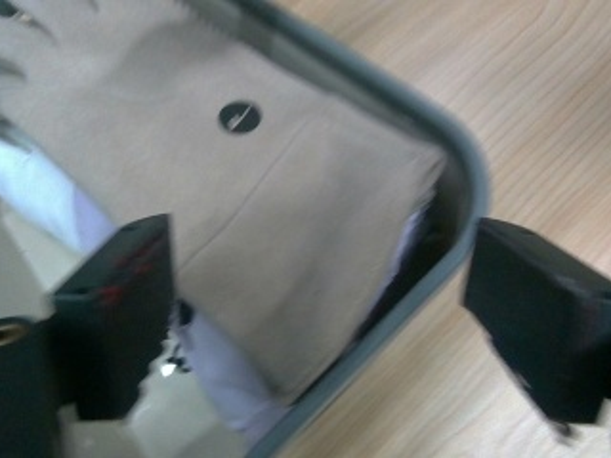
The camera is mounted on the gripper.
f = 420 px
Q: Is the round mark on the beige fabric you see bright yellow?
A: No, the round mark on the beige fabric is black.
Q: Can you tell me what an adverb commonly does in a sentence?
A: An adverb commonly modifies a verb, an adjective or another adverb.
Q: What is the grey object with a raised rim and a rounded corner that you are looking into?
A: A bin or tray
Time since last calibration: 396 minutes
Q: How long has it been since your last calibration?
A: 396 minutes
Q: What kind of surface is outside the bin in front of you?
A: A light wood-grain surface
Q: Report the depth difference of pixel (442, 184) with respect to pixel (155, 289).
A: Approx. 6.1 centimetres.
